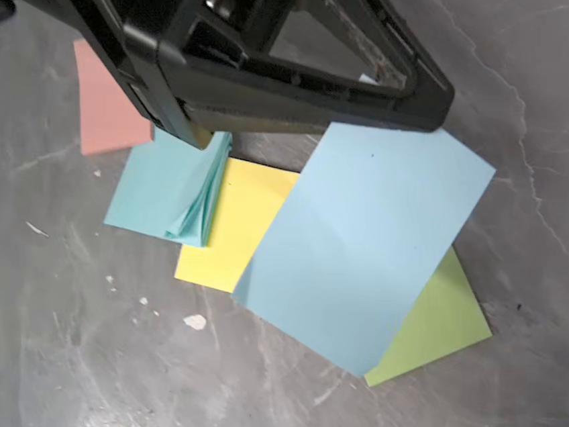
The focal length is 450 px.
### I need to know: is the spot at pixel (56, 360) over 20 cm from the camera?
yes

